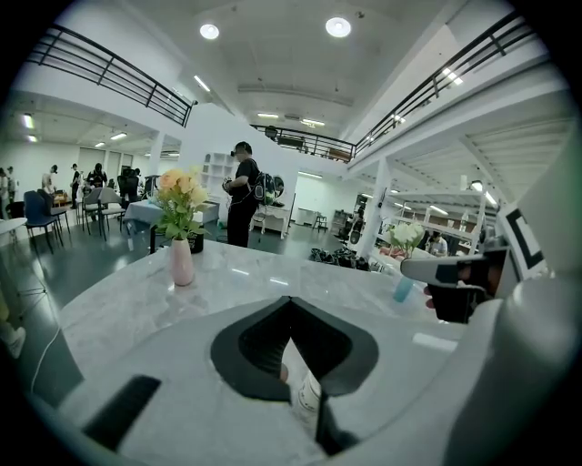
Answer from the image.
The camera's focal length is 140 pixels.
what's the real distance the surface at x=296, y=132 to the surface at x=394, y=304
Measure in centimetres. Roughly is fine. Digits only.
569
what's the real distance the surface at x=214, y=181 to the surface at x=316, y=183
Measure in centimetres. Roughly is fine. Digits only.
365
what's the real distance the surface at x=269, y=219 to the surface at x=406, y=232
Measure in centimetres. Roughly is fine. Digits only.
316
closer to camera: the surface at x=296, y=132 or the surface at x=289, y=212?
surface at x=289, y=212
